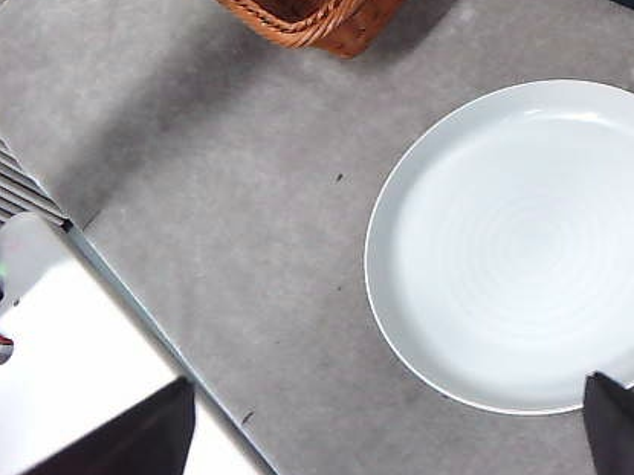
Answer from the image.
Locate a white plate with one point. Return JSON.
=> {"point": [546, 243]}
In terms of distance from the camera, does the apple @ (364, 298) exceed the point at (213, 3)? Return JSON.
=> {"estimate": null}
